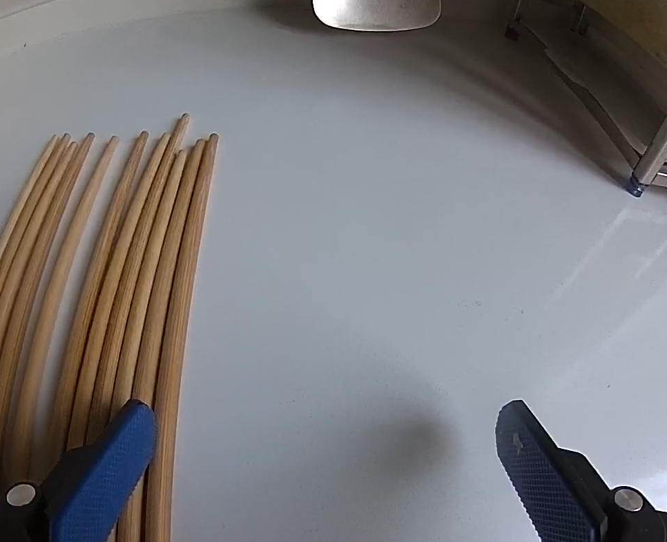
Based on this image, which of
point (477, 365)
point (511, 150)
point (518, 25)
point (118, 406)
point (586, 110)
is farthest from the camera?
point (518, 25)

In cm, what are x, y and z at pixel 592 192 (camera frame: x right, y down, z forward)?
(14.3, -4.5, 20.1)

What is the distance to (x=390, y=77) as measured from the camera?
24.9 centimetres

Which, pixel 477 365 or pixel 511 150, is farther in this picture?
pixel 511 150

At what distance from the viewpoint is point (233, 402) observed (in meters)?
0.12

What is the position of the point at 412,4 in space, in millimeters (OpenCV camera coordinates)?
(58, -196, 264)

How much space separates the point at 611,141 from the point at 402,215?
7.46 inches

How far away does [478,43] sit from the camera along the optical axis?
1.007ft

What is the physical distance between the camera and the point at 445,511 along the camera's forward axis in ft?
0.35

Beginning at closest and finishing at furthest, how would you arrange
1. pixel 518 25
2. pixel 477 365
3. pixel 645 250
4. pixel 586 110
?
1. pixel 477 365
2. pixel 645 250
3. pixel 586 110
4. pixel 518 25

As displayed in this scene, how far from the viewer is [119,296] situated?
0.14 m

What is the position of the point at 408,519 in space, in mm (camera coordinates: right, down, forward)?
(22, 71, 105)

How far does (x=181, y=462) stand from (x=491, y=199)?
0.17 meters

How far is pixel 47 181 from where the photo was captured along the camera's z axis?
17.6 cm

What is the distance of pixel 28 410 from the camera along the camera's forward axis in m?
0.11

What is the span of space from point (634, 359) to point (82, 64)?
0.39 meters

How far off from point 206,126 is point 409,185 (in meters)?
0.11

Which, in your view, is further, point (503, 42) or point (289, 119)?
point (503, 42)

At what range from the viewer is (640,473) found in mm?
113

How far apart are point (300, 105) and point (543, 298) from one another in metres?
0.16

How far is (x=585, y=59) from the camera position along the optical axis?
273mm

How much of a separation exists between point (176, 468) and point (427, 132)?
0.19 metres

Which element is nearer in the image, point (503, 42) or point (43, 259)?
point (43, 259)
